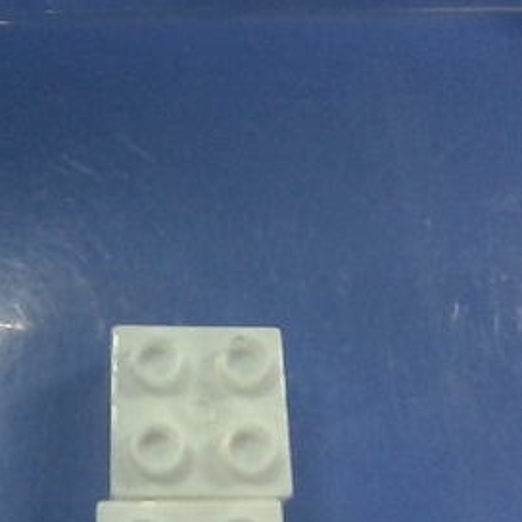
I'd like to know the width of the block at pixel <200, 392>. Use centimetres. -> About 3.1 cm.
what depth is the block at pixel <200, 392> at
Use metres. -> About 0.159 m.
